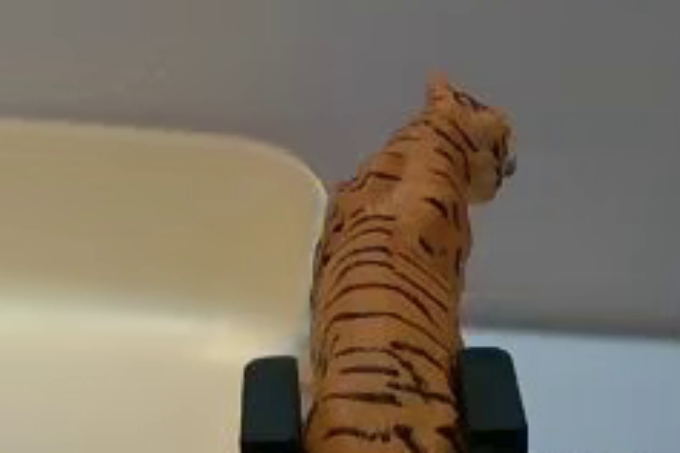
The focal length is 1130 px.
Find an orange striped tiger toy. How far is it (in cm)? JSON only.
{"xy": [400, 296], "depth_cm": 16.8}
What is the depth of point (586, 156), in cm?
42.1
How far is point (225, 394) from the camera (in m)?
0.414
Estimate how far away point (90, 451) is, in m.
0.388
